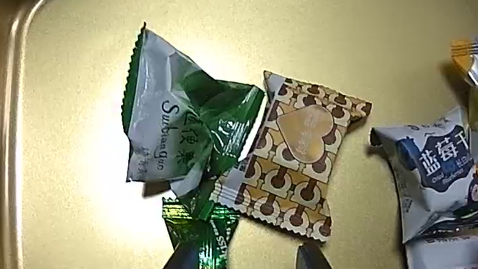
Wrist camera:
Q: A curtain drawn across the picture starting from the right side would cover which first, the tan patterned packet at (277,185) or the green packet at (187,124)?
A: The tan patterned packet.
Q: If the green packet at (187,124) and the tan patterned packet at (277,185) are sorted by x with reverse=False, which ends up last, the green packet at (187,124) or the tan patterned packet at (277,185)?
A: The tan patterned packet.
